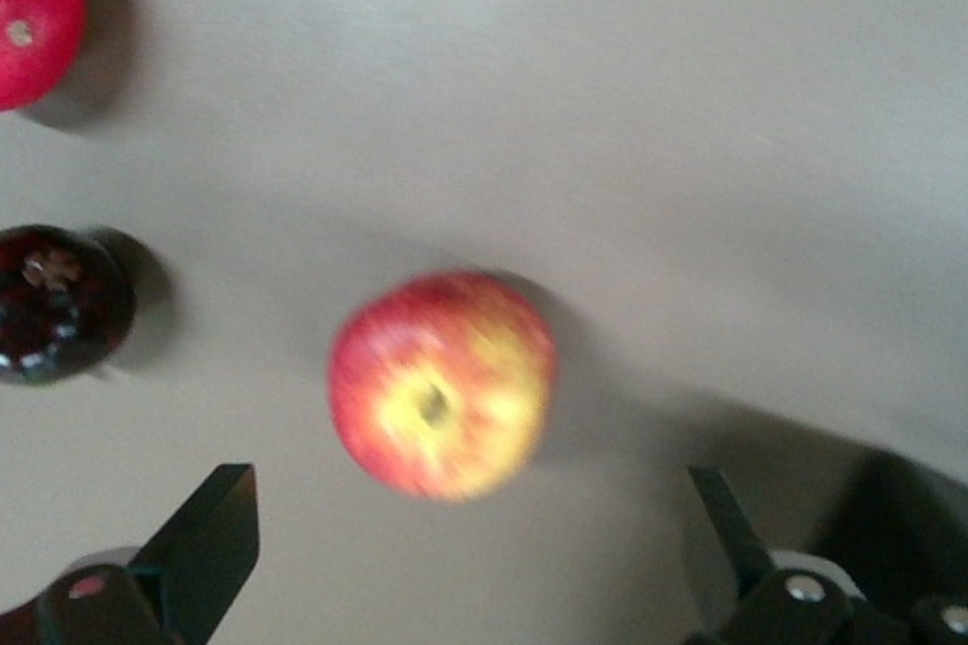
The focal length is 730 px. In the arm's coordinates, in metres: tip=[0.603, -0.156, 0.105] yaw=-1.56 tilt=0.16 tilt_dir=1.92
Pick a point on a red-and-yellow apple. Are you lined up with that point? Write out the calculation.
Red-and-yellow apple: pixel (442, 384)
Spot straight below the gripper: (508, 416)
Offset right in the picture ≈ -0.020 m
Offset up in the picture ≈ 0.010 m
Picture right, in the arm's axes = (cos(yaw), sin(yaw)) = (cos(-1.56), sin(-1.56)) = (0.011, -1.000)
Picture up, in the arm's axes = (-sin(yaw), cos(yaw)) = (1.000, 0.011)
Move = offset right × picture right + offset up × picture up = -0.020 × (0.011, -1.000) + 0.010 × (1.000, 0.011) = (0.010, 0.020) m
New position = tip + move = (0.603, -0.156) + (0.010, 0.020) = (0.613, -0.136) m
Length of the move = √(0.010² + 0.020²) = 0.022 m
Lined up (within 0.02 m)? 0.022 ≥ 0.02, so no
